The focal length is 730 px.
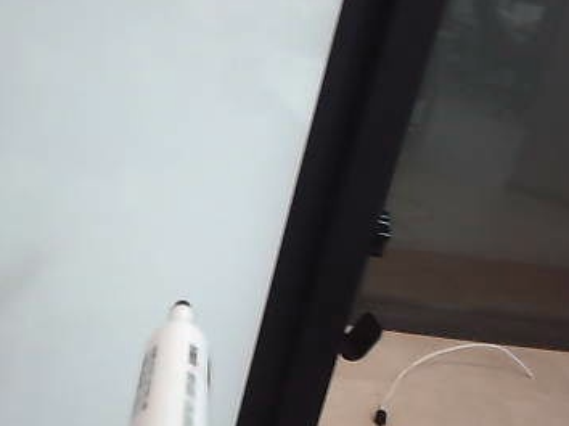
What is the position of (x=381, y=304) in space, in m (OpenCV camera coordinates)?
(0.289, 0.275, 2.220)

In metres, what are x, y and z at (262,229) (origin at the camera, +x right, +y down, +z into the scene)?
(-0.010, 0.007, 0.322)

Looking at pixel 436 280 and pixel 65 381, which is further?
pixel 436 280

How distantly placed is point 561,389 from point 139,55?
2.127 m

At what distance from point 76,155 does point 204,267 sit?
7.6cm

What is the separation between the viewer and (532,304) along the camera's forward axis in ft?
7.570

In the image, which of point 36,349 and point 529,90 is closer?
point 36,349

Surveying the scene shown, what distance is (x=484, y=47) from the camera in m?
1.973

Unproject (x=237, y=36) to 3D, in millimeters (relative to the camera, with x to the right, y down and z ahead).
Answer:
(-19, -70, 290)

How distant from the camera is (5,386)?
1.071 feet

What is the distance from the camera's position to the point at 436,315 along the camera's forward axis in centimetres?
226.2

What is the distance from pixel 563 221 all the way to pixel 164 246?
2.079 meters

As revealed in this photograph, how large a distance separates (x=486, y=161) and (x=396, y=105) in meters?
1.877

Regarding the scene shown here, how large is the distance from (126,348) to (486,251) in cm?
199.4

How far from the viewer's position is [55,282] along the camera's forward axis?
1.026 feet

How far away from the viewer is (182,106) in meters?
0.296

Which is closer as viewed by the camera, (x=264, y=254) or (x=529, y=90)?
(x=264, y=254)

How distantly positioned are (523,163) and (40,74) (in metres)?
1.989

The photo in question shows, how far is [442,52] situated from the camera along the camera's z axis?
195.9 centimetres

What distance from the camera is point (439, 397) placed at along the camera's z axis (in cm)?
196.0

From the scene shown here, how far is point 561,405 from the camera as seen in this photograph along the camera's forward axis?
2072mm
